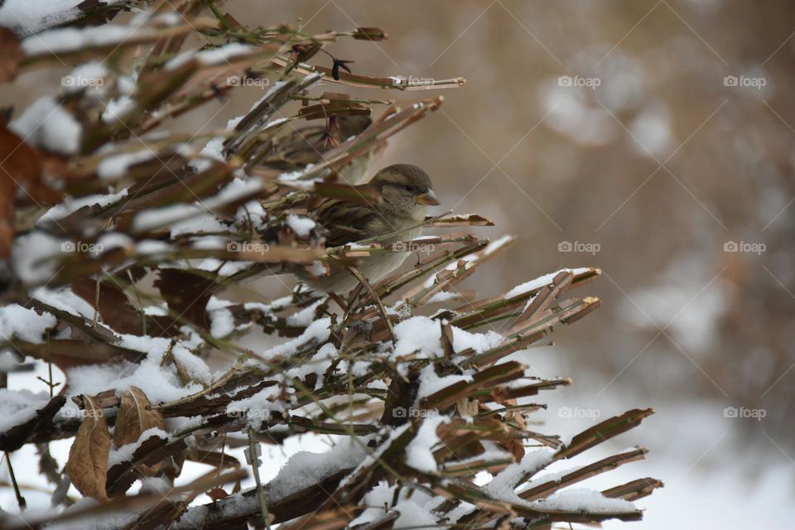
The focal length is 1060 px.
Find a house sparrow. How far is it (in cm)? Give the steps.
Location: (374, 222)
Opposite edges: (313, 290), (422, 171)
Size in pixels = sqrt((422 - 313)^2 + (290 - 171)^2) = 161 px
True size: about 7.8 cm
Distance = focal length * true size / size in pixels = 1060 * 7.8 / 161 = 51.4 cm
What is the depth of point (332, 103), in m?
0.33
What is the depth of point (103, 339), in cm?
35.2
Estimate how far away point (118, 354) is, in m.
0.36
